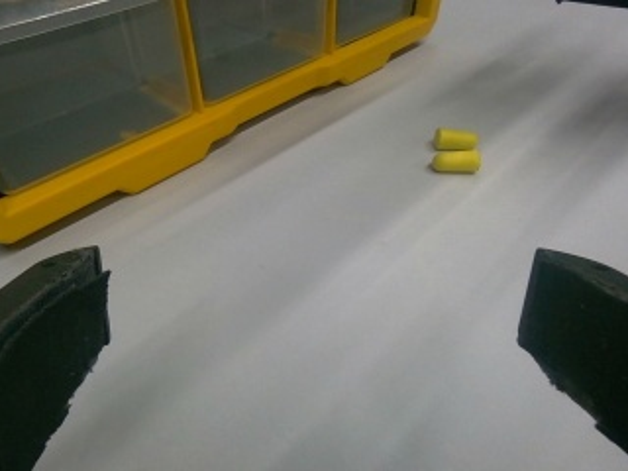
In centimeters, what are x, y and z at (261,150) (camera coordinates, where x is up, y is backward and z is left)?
(5.5, -27.2, 3.4)

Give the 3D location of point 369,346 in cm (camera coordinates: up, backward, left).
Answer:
(-4.4, -17.1, -2.2)

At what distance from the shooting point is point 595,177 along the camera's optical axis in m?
0.254

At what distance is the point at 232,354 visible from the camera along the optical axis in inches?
6.54

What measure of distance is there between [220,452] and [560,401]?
0.392ft

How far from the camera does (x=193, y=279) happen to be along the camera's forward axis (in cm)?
19.3

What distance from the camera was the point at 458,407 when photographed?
0.154 metres

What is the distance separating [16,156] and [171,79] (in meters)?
0.089

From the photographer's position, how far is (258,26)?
0.850 ft

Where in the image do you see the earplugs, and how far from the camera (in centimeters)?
(456, 152), 25.1 centimeters

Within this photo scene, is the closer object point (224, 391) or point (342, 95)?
point (224, 391)

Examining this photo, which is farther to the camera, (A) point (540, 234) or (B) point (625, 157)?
(B) point (625, 157)

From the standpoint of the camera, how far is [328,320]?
179 millimetres

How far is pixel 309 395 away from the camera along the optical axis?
0.508ft

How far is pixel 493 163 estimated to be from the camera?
263mm

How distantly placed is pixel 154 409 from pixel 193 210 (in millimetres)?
110

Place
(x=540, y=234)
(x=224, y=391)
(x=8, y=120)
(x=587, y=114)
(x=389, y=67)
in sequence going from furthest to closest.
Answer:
(x=389, y=67) → (x=587, y=114) → (x=540, y=234) → (x=8, y=120) → (x=224, y=391)

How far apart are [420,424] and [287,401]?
1.83 inches
